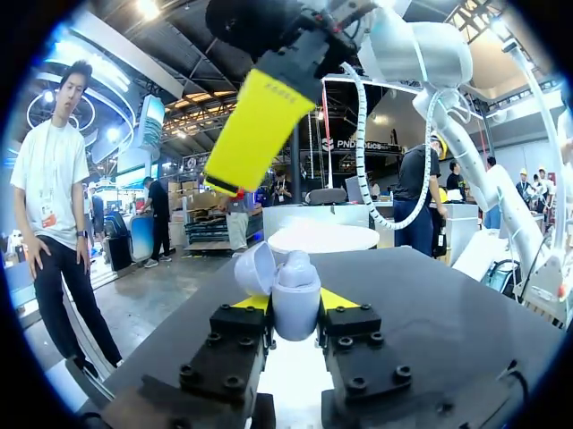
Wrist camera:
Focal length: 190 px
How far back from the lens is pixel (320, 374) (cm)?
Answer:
Roughly 15.2 cm.
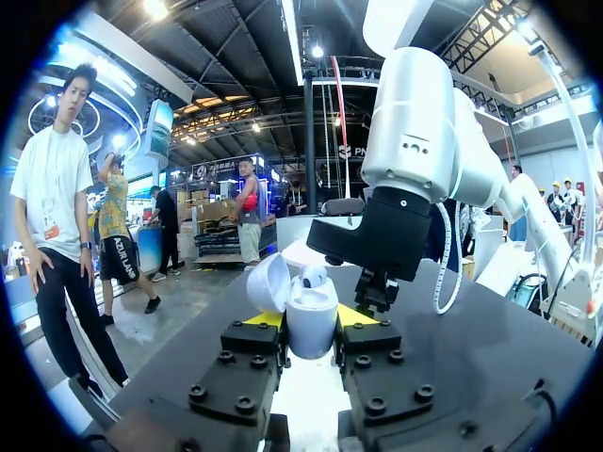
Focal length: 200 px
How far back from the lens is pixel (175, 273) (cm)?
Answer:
Roughly 256.7 cm.
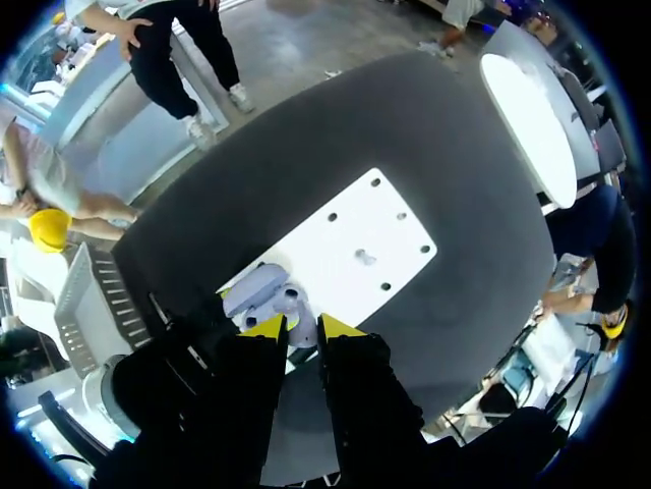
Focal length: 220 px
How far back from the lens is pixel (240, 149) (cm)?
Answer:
Roughly 30.0 cm.
